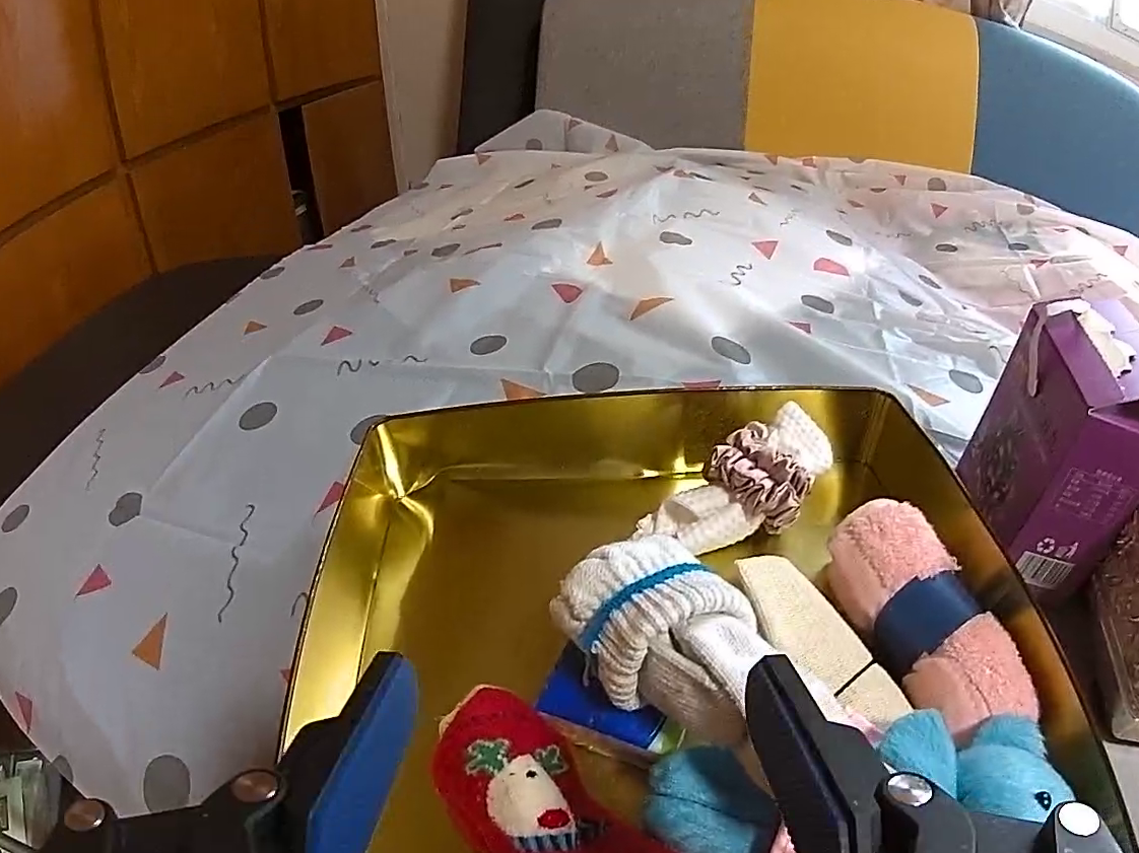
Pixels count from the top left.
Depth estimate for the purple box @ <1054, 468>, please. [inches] Approximately 8.6 inches.
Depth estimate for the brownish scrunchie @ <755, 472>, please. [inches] Approximately 10.6 inches.
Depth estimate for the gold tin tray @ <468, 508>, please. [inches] Approximately 12.7 inches.
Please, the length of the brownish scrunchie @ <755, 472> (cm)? About 4.7 centimetres.
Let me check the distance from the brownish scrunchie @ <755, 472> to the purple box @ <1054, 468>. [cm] The distance is about 14.2 centimetres.
